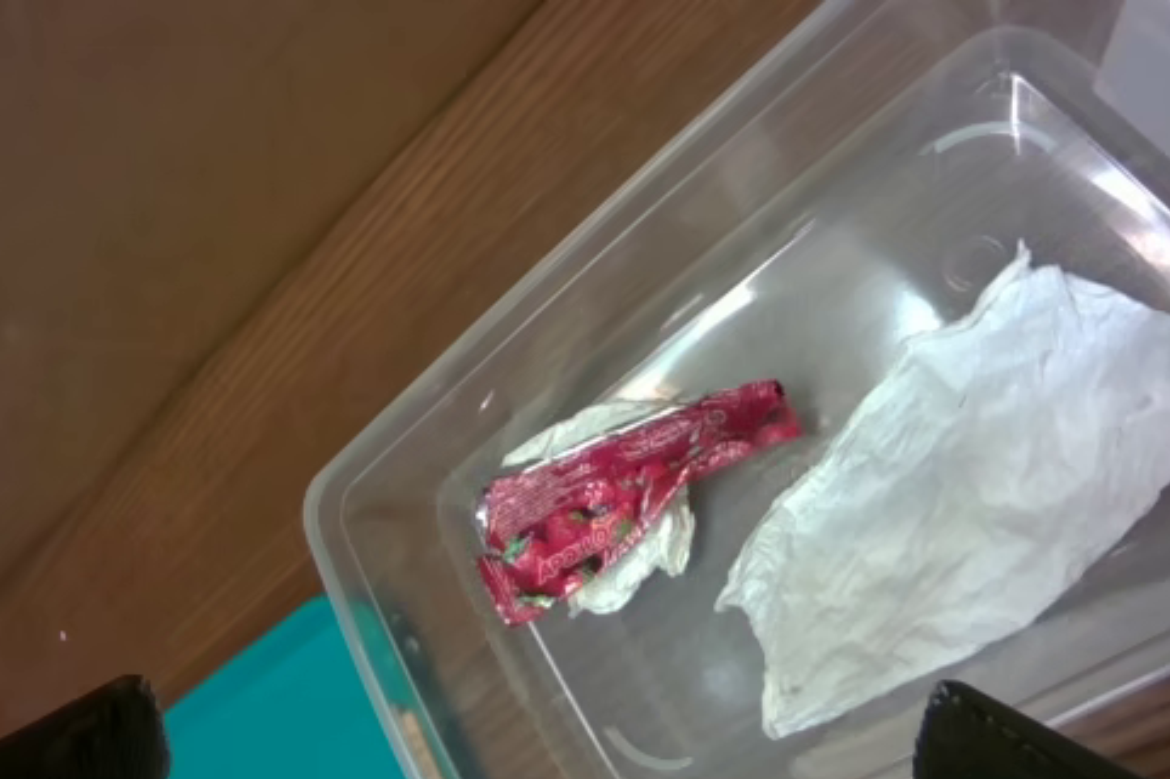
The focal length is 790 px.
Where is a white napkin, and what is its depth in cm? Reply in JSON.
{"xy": [1037, 416], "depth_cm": 26.2}
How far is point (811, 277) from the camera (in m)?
0.317
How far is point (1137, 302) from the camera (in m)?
0.257
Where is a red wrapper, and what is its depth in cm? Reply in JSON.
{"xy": [574, 510], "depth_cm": 31.4}
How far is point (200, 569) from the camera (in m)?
0.509
